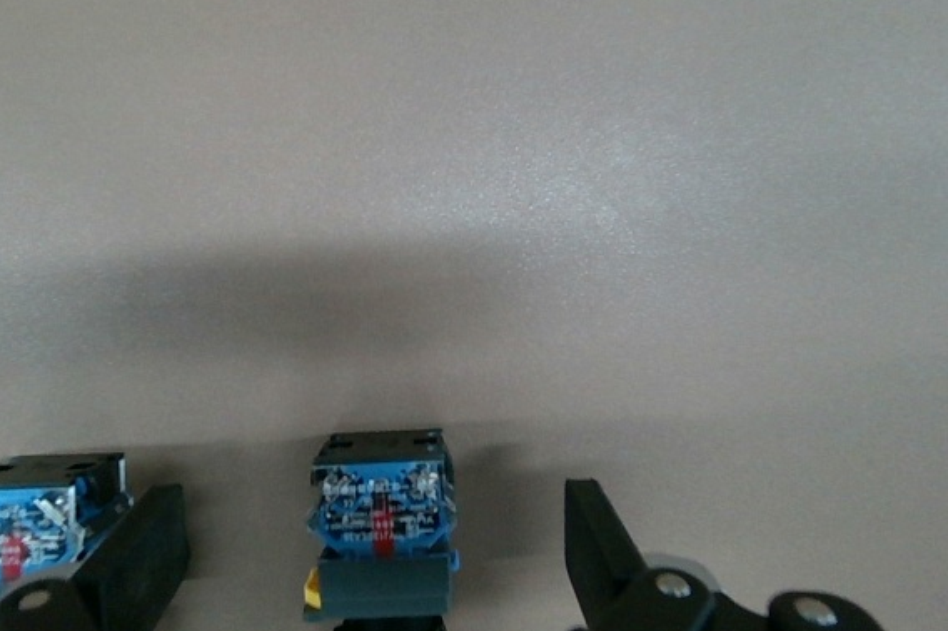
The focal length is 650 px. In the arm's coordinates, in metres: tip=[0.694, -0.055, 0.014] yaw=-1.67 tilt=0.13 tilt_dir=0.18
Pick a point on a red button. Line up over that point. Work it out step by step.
Red button: at (379, 509)
Going straight down, the gripper lands at: (375, 493)
Gap right in the picture ≈ 0.001 m
Gap up in the picture ≈ -0.004 m
Picture right, in the arm's axes = (cos(yaw), sin(yaw)) = (cos(-1.67), sin(-1.67)) = (-0.099, -0.995)
Picture up, in the arm's axes = (-sin(yaw), cos(yaw)) = (0.995, -0.099)
Move = gap right × picture right + gap up × picture up = 0.001 × (-0.099, -0.995) + (-0.004) × (0.995, -0.099) = (-0.004, -0.001) m
Target = tip + move = (0.694, -0.055) + (-0.004, -0.001) = (0.690, -0.056) m
Length of the move = √((-0.004)² + (-0.001)²) = 0.004 m
Already lined up (within 0.02 m)? 0.004 < 0.02, so yes
